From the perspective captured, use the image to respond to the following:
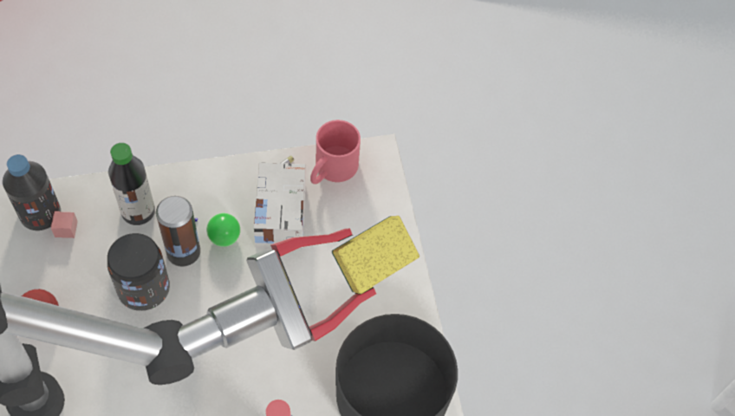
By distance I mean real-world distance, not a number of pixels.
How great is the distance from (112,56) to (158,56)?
0.415ft

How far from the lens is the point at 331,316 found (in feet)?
4.57

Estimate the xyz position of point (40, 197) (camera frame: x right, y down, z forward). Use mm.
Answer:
(-489, -16, 1529)

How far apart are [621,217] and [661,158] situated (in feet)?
0.76

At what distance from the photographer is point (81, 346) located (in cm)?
123.0

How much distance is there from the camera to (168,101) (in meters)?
2.78

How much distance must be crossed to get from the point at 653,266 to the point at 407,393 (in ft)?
4.26

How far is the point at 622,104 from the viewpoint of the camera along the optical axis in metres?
2.85

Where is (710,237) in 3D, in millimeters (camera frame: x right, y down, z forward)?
(888, 75, 2649)

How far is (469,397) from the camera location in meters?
2.40

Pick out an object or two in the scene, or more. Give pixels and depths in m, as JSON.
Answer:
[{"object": "bottle", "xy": [30, 192], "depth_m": 1.511}]

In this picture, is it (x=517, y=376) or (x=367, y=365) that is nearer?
(x=367, y=365)

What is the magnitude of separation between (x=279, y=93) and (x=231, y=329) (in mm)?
1571

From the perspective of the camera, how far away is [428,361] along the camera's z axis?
1.52 m

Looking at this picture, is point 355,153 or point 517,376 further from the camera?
point 517,376

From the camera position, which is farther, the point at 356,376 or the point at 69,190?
the point at 69,190

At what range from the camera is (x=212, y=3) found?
2959 millimetres

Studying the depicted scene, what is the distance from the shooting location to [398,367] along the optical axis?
1511mm
